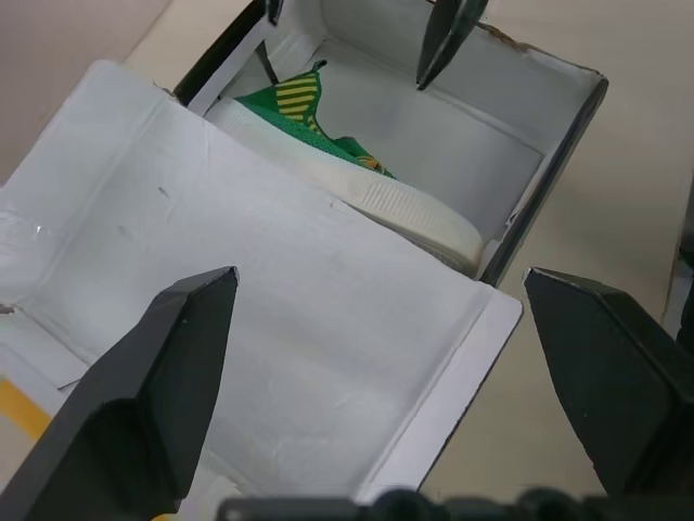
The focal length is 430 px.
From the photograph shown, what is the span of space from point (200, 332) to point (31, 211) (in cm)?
13.8

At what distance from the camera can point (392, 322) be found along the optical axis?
150 millimetres

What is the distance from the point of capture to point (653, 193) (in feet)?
0.82

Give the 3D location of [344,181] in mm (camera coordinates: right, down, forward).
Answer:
(-1, -34, 183)

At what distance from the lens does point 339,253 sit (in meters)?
0.16

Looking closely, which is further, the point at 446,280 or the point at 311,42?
the point at 311,42

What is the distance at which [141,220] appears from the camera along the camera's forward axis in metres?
0.17

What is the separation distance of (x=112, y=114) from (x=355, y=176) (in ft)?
0.34

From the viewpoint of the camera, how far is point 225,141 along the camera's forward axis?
6.79 inches

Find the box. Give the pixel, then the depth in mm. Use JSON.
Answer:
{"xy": [530, 162], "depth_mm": 259}

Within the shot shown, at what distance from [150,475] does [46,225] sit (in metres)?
0.15

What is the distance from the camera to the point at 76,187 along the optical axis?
0.564 feet

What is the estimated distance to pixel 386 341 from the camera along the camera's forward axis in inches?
5.86

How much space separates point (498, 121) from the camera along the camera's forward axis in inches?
10.58

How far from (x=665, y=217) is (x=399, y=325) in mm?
200

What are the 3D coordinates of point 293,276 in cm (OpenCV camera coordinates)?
(-2.0, 0.5, 15.9)

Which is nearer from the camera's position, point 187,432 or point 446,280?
point 187,432

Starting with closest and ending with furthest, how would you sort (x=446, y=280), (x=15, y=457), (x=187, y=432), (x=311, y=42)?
(x=187, y=432) → (x=446, y=280) → (x=15, y=457) → (x=311, y=42)
